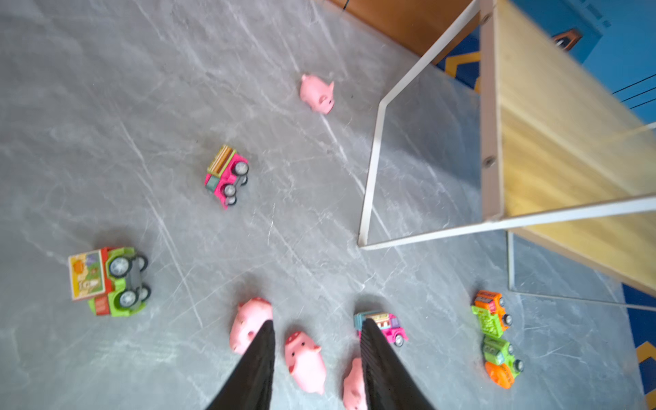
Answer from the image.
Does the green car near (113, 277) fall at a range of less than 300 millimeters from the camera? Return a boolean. True
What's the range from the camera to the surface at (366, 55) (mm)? 353 millimeters.
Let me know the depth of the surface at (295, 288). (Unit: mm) 239 millimeters.
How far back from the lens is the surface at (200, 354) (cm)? 19.8 centimeters.
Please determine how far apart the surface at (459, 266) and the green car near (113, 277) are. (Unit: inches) 15.5 inches.
